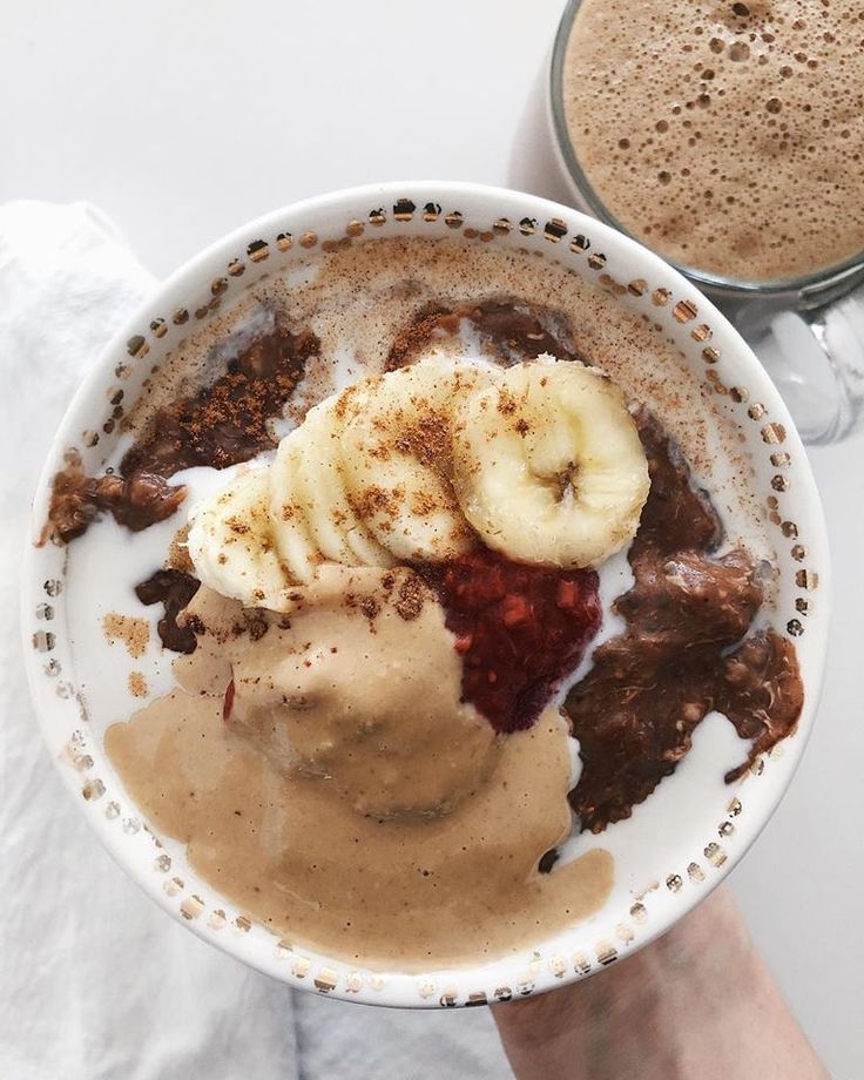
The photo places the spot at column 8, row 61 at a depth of 0.384m.
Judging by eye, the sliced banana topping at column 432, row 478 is 0.305m from the camera.
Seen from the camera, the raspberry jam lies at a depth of 0.302m.
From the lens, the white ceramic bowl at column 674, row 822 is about 0.319m away.
